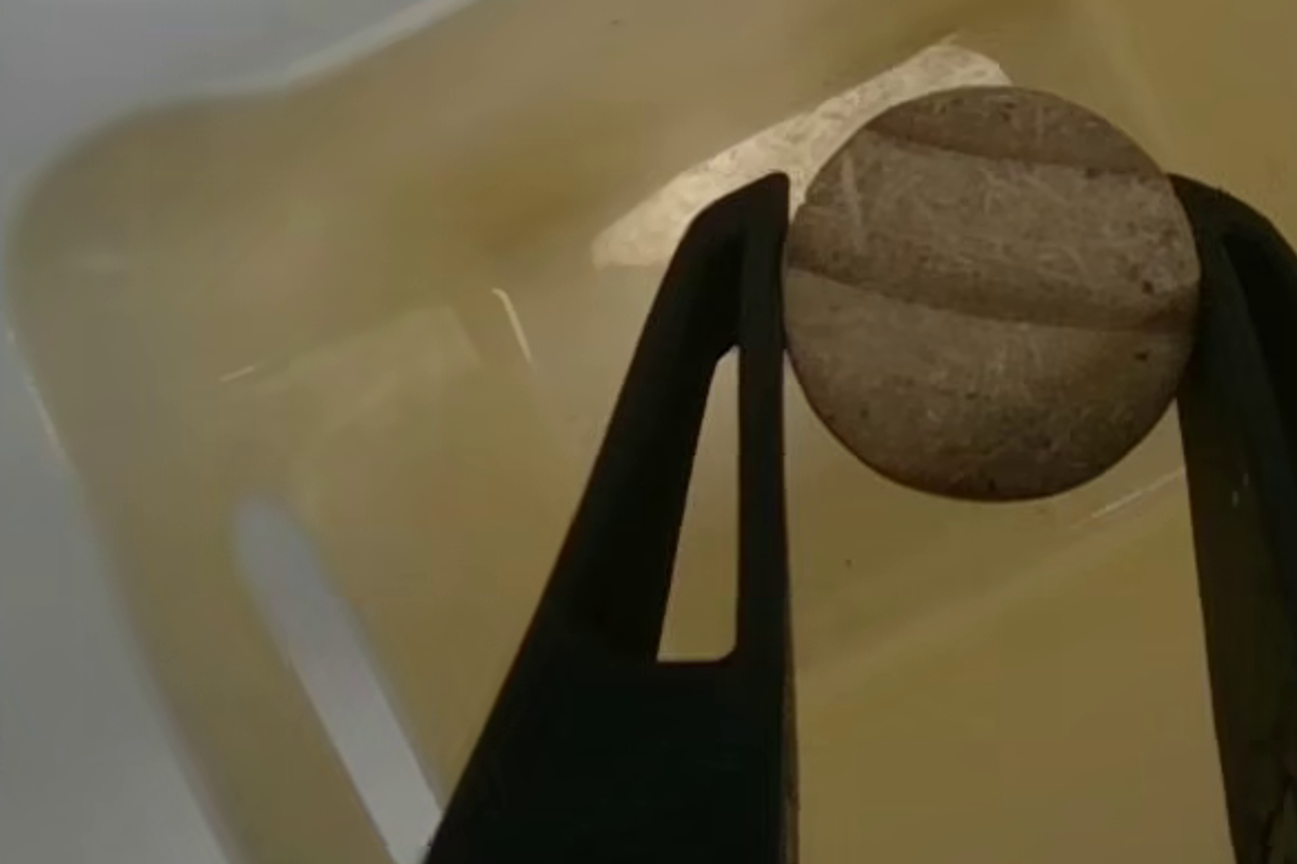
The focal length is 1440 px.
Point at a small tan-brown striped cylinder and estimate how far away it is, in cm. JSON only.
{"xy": [993, 292], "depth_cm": 11.1}
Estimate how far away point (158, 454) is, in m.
0.110
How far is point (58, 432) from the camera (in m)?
0.103
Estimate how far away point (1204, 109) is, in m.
0.201
